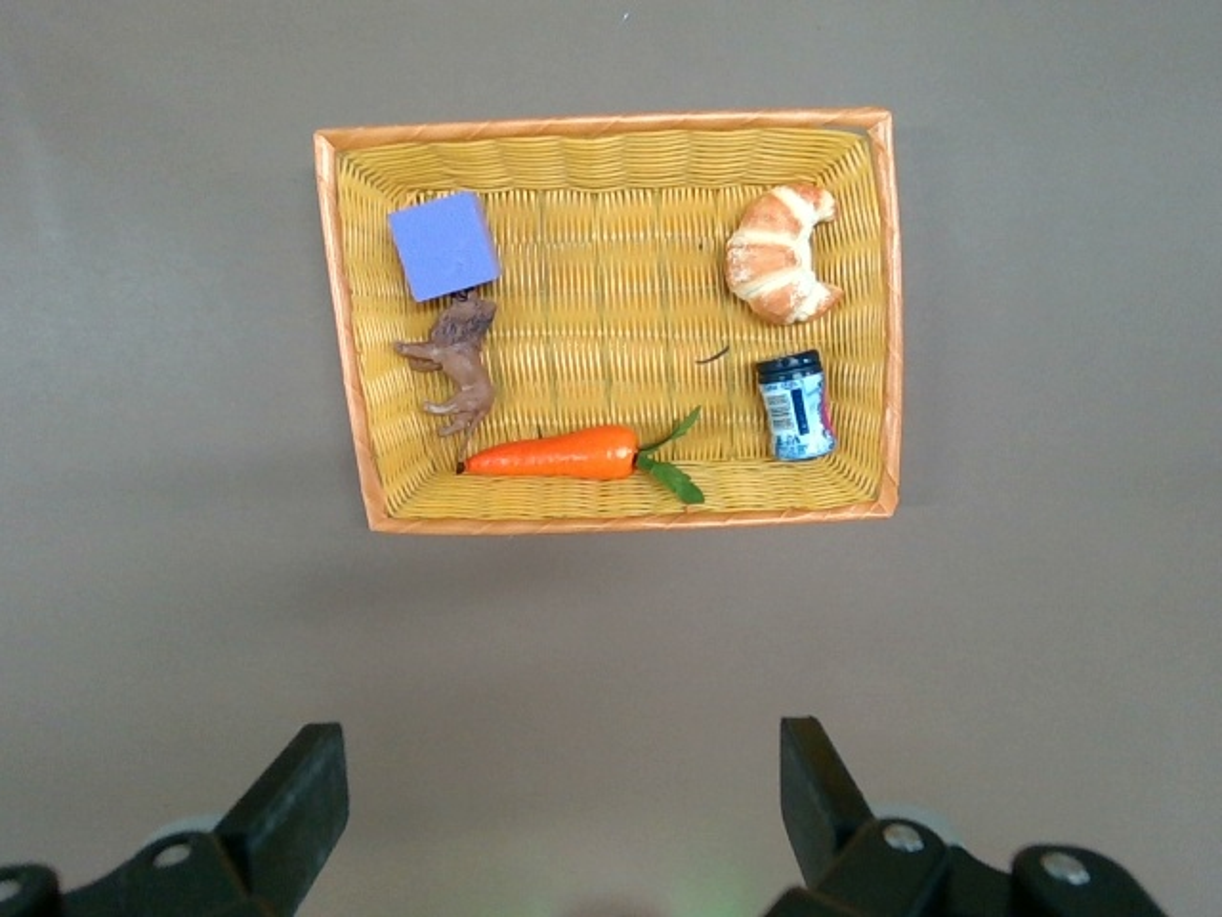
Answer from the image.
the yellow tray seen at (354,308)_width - 28.0cm
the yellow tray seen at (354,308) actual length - 39.2cm
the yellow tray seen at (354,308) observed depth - 51.8cm
